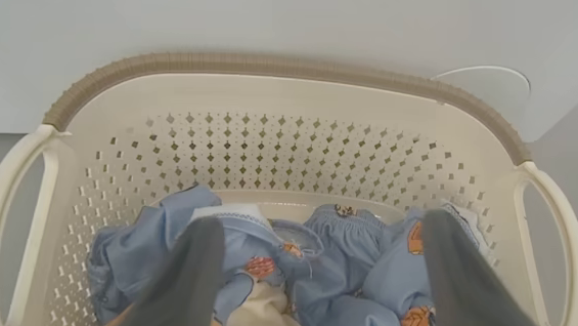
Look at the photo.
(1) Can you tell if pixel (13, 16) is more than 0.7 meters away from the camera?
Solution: No
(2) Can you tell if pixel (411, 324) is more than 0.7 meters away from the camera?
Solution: No
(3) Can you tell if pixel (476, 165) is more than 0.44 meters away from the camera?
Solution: No
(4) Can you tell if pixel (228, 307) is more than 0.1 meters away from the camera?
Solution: Yes
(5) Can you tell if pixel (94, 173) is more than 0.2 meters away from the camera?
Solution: Yes
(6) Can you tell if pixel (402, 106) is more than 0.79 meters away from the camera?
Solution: No
